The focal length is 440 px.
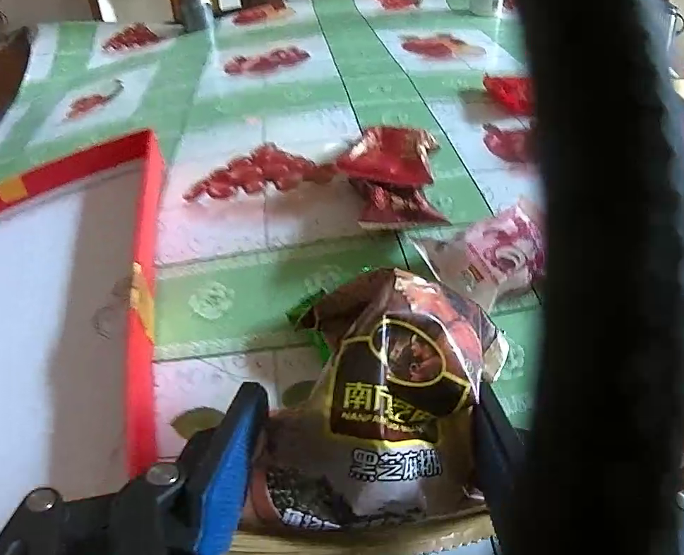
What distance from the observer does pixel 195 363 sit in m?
0.18

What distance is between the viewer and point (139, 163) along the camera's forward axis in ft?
0.86

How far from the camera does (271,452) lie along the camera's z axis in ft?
0.33

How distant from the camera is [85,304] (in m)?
0.20

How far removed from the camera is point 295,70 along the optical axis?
14.80 inches

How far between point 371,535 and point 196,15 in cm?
62.0

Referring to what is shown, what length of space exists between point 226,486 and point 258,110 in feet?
1.00

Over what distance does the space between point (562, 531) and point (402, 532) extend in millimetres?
47

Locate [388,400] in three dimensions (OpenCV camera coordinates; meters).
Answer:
(0.011, 0.028, 0.096)

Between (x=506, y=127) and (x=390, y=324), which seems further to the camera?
(x=506, y=127)

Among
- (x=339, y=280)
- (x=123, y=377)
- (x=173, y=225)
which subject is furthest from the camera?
(x=173, y=225)

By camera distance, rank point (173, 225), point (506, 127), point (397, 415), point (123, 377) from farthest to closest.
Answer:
1. point (506, 127)
2. point (173, 225)
3. point (123, 377)
4. point (397, 415)

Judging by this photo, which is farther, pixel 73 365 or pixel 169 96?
pixel 169 96

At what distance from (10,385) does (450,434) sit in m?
0.21

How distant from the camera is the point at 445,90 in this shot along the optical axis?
336 millimetres

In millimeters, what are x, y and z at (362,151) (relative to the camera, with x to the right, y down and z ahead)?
(11, -71, 237)

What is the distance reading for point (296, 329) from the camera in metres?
0.19

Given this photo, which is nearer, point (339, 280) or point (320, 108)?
point (339, 280)

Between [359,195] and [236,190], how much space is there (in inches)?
2.96

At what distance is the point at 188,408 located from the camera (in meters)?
0.17

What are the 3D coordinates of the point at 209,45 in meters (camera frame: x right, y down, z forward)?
(-0.165, -0.283, 0.460)

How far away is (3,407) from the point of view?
0.16m
